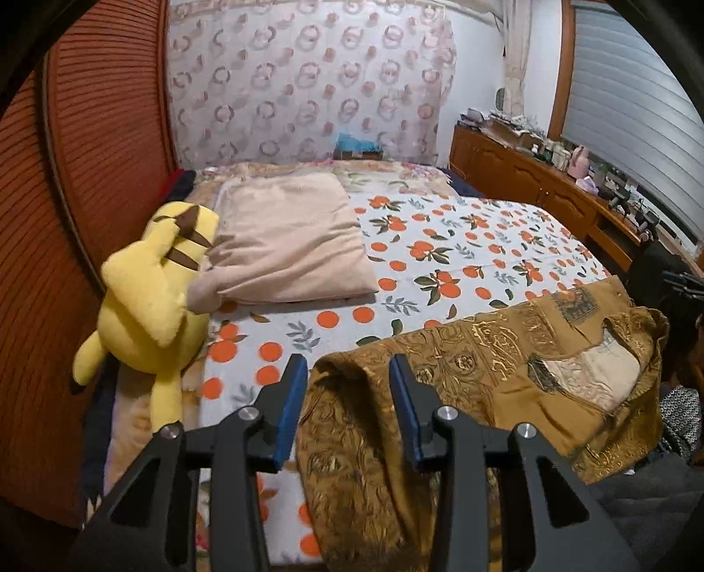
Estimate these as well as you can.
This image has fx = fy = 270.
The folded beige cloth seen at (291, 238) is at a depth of 289mm.
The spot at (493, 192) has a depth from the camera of 1722mm.
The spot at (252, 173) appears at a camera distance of 1194mm.
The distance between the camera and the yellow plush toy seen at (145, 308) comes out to 333mm.
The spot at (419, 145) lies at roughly 2016mm from the camera.
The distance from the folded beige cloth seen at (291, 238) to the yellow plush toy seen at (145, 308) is 269mm.
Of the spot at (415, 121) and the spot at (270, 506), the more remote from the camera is the spot at (415, 121).
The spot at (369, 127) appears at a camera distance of 1862mm.
